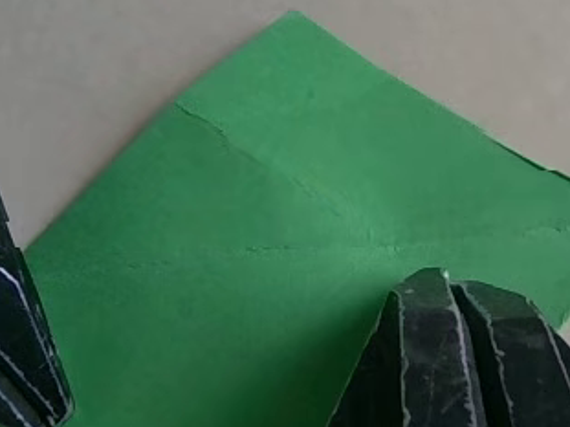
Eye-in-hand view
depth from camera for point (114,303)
Roughly 10.9 cm from the viewpoint.
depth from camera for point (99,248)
Roughly 11.4 cm from the viewpoint.
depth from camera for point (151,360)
Roughly 10.3 cm from the viewpoint.
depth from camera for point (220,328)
Roughly 10.4 cm from the viewpoint.
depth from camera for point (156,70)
Roughly 13.6 cm from the viewpoint.
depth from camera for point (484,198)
Roughly 11.2 cm from the viewpoint.
